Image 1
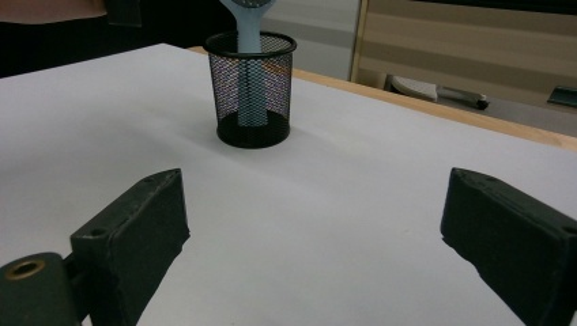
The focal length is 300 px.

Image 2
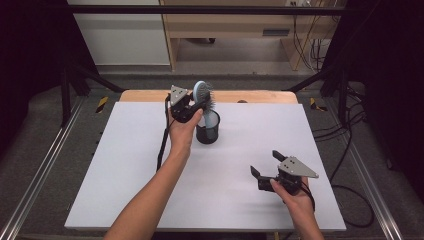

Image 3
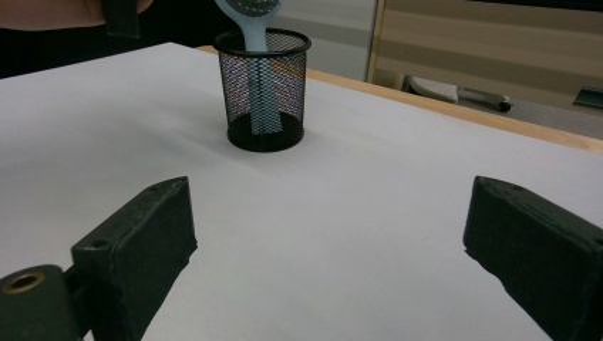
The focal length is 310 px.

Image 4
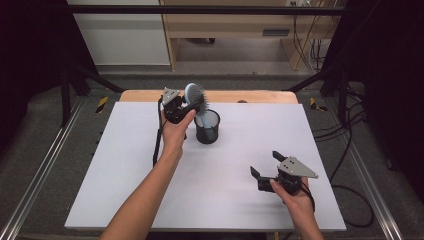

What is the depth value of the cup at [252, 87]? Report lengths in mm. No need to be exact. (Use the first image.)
271
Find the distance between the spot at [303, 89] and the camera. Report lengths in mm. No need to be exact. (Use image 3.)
303
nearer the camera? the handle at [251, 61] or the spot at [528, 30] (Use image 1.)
handle at [251, 61]
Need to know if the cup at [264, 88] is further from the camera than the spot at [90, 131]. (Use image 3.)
No.
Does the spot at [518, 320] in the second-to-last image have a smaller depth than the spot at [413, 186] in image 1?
Yes.
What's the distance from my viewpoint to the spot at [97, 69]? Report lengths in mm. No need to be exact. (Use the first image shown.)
496
